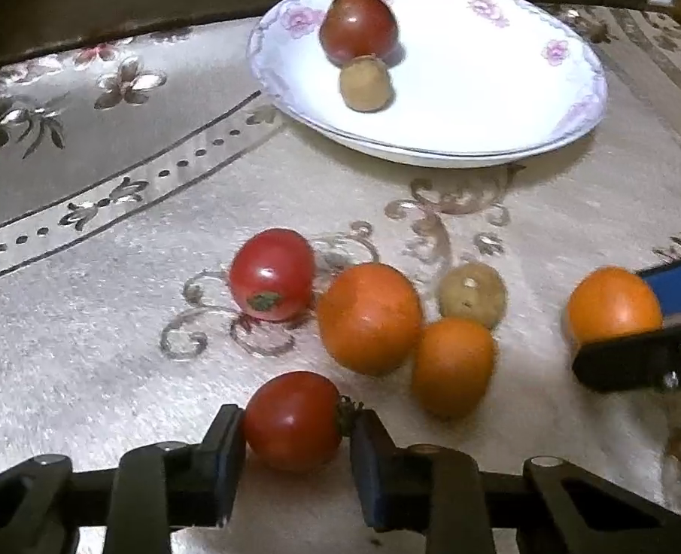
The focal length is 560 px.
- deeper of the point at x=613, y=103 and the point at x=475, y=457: the point at x=613, y=103
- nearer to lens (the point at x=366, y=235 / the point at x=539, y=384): the point at x=539, y=384
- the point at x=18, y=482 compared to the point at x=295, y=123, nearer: the point at x=18, y=482
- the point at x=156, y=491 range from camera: 8.2 cm
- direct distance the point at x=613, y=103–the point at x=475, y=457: 23.1 cm
